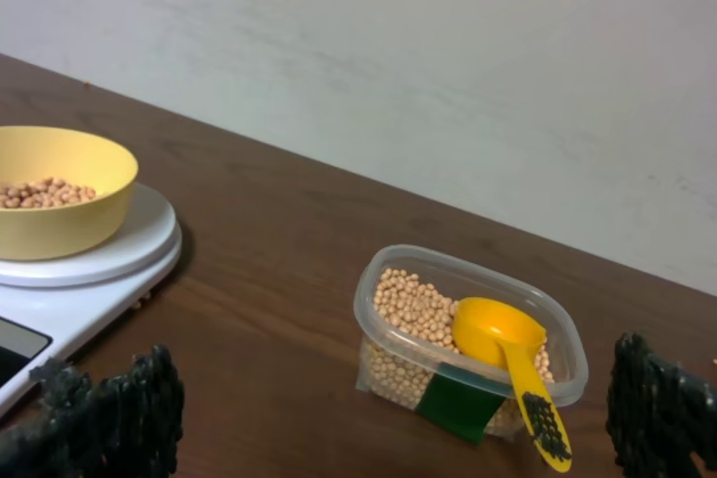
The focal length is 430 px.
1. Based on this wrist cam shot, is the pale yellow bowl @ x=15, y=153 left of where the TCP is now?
Yes.
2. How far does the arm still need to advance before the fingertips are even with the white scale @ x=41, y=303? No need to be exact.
15 cm.
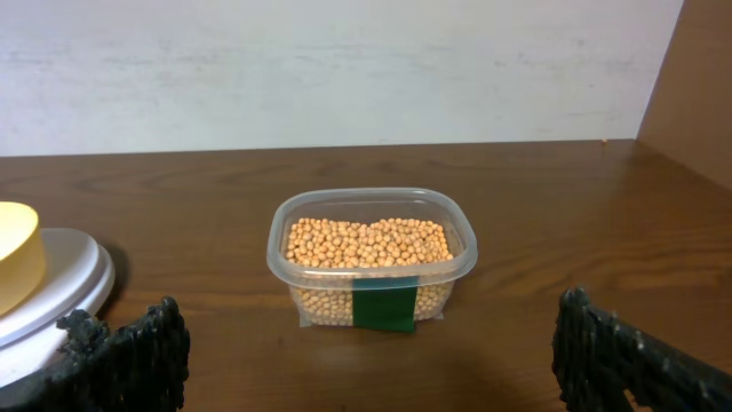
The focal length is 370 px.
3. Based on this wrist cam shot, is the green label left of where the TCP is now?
No.
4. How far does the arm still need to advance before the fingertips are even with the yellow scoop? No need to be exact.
15 cm.
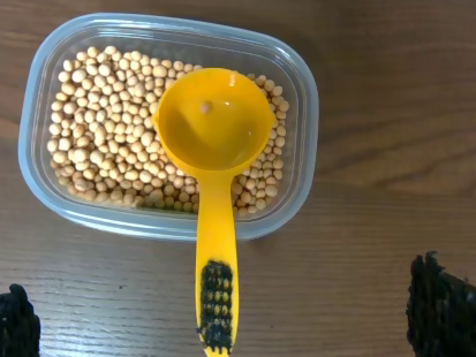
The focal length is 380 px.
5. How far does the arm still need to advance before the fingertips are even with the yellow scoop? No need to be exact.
15 cm.
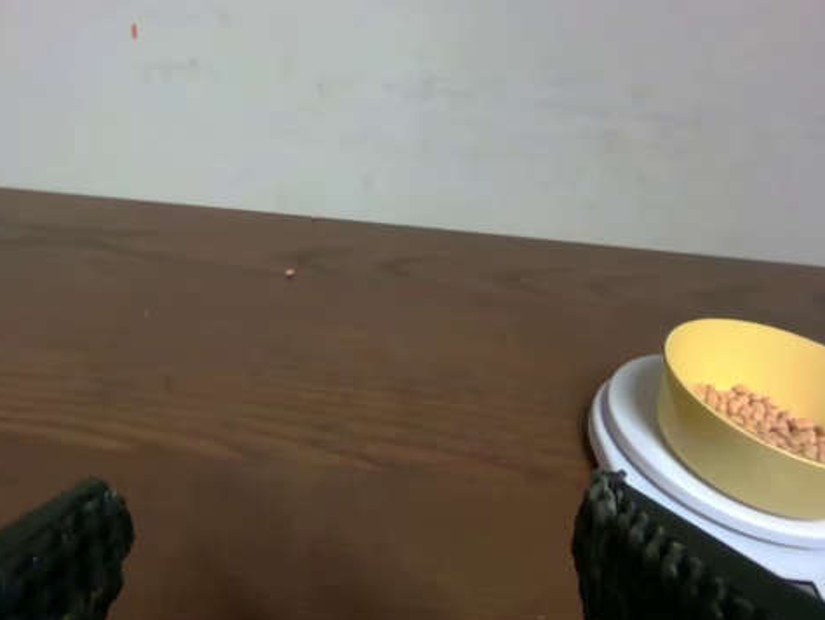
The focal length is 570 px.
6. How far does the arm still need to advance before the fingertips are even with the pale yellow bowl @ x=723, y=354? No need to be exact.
22 cm.
